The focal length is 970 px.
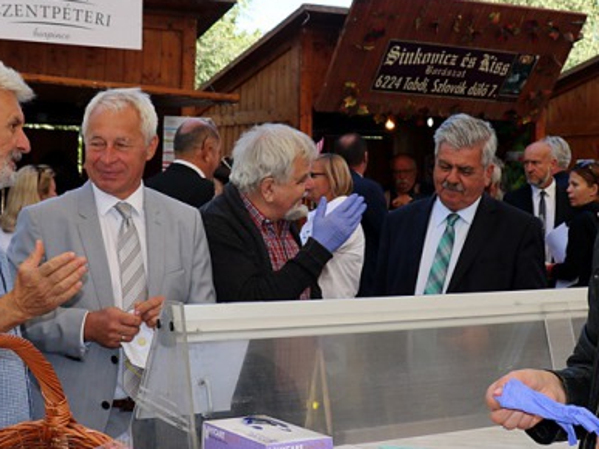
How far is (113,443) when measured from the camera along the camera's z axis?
184cm

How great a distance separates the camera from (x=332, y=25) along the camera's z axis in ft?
36.6

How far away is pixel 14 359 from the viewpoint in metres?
2.55

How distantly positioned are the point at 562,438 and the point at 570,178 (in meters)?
5.12

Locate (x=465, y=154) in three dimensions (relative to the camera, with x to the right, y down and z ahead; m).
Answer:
(0.71, -0.31, 4.21)

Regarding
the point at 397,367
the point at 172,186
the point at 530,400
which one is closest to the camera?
the point at 530,400

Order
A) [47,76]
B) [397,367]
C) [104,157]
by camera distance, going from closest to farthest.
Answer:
1. [397,367]
2. [104,157]
3. [47,76]

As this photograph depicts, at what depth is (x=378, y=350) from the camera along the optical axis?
2.59m

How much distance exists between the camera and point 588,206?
6840 millimetres

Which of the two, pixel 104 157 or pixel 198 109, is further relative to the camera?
pixel 198 109

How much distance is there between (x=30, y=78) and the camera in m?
9.10

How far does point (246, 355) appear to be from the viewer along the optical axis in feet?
7.86

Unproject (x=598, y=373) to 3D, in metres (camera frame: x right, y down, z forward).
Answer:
(0.62, 0.31, 2.07)

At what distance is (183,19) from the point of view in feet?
33.8

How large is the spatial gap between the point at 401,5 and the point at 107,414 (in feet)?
27.7

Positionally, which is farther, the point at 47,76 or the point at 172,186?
the point at 47,76

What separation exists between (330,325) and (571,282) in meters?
4.53

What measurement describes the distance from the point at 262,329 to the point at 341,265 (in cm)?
267

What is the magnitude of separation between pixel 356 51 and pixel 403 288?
6781 millimetres

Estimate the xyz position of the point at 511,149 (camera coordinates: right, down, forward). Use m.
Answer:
(2.78, -0.99, 12.82)

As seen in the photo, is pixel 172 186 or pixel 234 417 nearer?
pixel 234 417

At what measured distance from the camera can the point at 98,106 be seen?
3.46 m

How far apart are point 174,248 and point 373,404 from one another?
112cm
